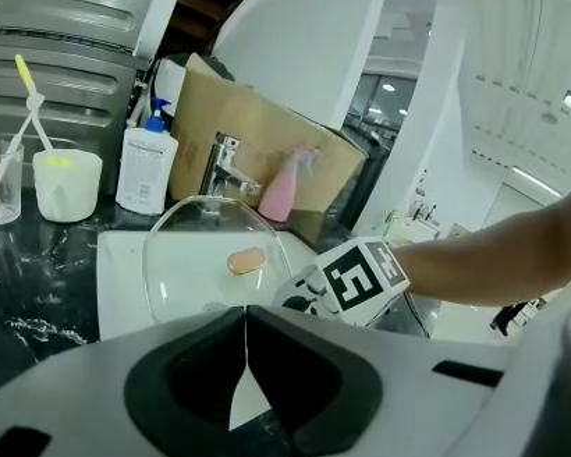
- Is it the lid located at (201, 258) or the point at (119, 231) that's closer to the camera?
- The point at (119, 231).
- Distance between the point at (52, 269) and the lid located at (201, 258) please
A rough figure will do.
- 23 centimetres.
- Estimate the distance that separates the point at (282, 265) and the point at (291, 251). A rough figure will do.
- 6 centimetres.
